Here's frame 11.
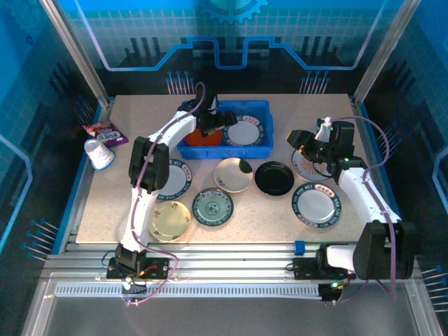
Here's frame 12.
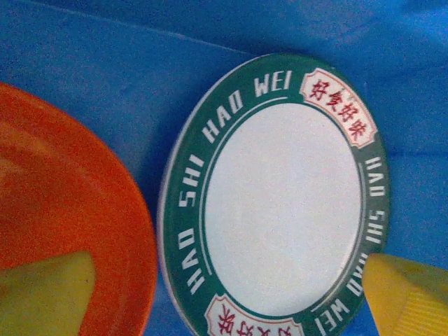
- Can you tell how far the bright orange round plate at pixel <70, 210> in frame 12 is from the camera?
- 11.3 cm
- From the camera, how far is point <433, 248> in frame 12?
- 18.4 cm
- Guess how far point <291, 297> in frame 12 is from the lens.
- 17.3 cm
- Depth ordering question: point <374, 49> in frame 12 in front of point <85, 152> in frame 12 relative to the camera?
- No
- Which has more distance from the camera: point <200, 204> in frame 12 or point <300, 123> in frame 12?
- Point <300, 123> in frame 12
